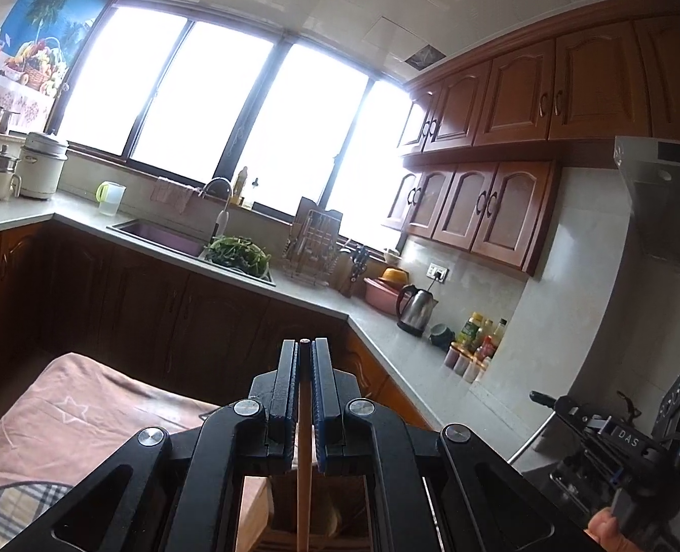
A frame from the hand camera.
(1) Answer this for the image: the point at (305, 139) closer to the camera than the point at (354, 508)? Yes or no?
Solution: no
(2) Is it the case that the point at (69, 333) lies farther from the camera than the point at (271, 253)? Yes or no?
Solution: no
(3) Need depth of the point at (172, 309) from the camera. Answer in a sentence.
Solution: Relative to the camera, the point at (172, 309) sits at a depth of 3.8 feet.
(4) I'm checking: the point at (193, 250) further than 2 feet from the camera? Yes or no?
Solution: yes
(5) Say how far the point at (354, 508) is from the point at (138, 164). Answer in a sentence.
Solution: In the real scene, the point at (354, 508) and the point at (138, 164) are separated by 6.6 feet, point to point.
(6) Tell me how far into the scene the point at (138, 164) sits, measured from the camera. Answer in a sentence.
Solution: The estimated depth of the point at (138, 164) from the camera is 5.1 feet.
